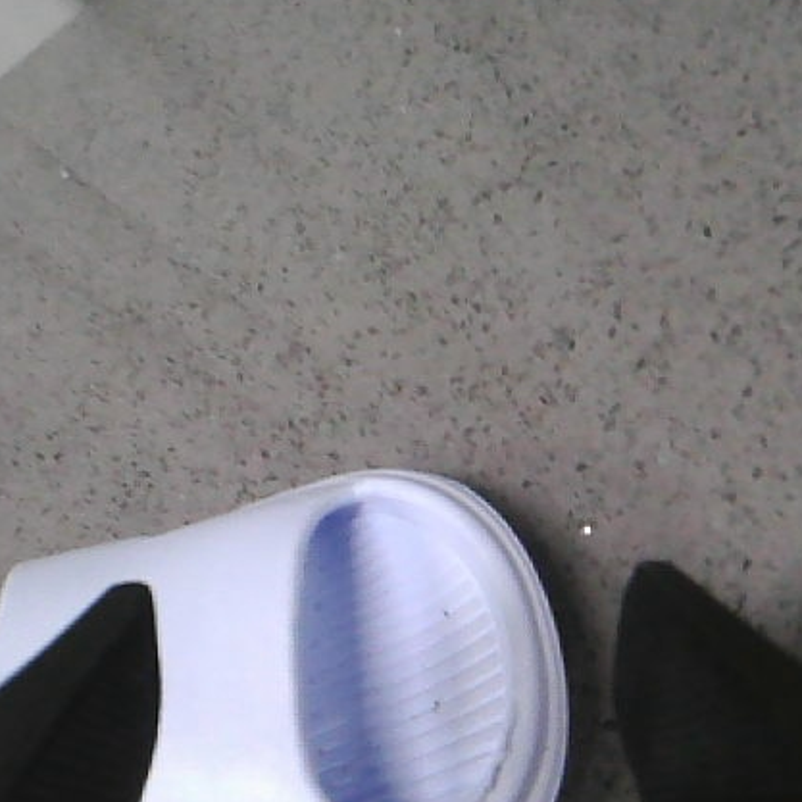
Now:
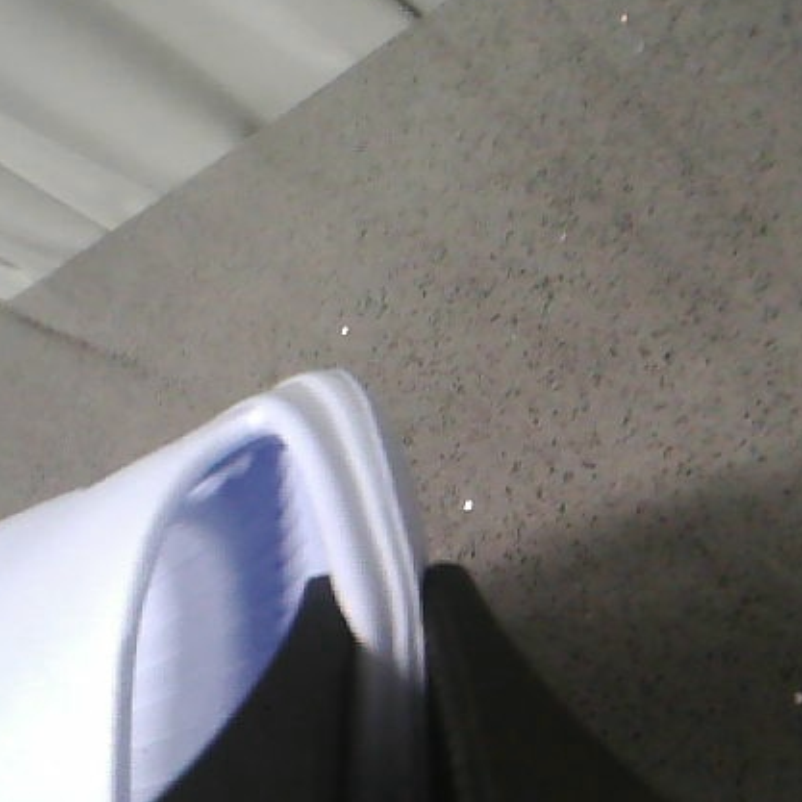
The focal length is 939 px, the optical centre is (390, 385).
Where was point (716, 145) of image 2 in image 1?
[109, 250]
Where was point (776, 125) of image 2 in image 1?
[152, 226]
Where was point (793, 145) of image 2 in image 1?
[164, 241]
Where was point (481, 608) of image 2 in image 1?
on the gripper
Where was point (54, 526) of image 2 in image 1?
moved
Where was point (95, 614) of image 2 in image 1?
moved
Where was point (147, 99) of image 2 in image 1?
out of view
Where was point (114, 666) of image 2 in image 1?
moved
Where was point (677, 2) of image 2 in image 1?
[88, 130]
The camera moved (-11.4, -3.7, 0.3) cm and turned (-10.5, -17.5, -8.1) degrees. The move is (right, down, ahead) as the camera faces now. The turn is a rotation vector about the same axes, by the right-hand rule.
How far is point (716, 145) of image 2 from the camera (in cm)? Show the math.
Same point in image 1: (109, 250)
Lens distortion: small
Corrected for the turn = (109, 250) rotated by (10.5, 17.5, 8.1) degrees = (432, 57)
Disparity in x = 432 - 716 = -284 px
Pixels from centre = 432 - 390 = 42 px
Depth = (focal length * move right - pixels from centre * move ahead) / disparity = (939 * (-11.4) - 42 * 0.3) / (-284) = (-10704.6 - 12.6) / (-284) = -10717.2 / (-284) = 37.7 cm
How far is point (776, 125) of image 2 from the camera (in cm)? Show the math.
Same point in image 1: (152, 226)
Lens distortion: small
Corrected for the turn = (152, 226) rotated by (10.5, 17.5, 8.1) degrees = (477, 34)
Disparity in x = 477 - 776 = -299 px
Pixels from centre = 477 - 390 = 87 px
Depth = (focal length * move right - pixels from centre * move ahead) / disparity = (939 * (-11.4) - 87 * 0.3) / (-299) = (-10704.6 - 26.1) / (-299) = -10730.7 / (-299) = 35.9 cm
